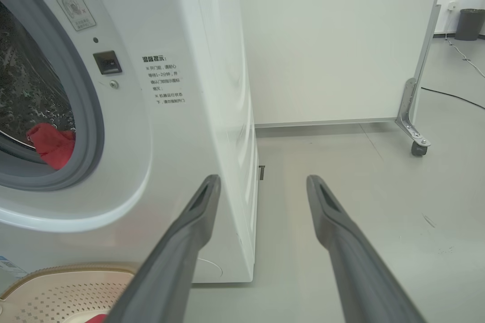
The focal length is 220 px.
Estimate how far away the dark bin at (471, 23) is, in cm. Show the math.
Real size ≈ 22.0 cm
Edges: (458, 21), (482, 26)
Size in pixels = √((482 - 458)² + (26 - 21)²) = 25 px
Distance = focal length · real size / size in pixels = 220 · 22.0 / 25 = 193.6 cm
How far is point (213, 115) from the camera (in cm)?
24.3
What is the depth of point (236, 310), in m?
0.45
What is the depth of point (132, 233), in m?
0.36
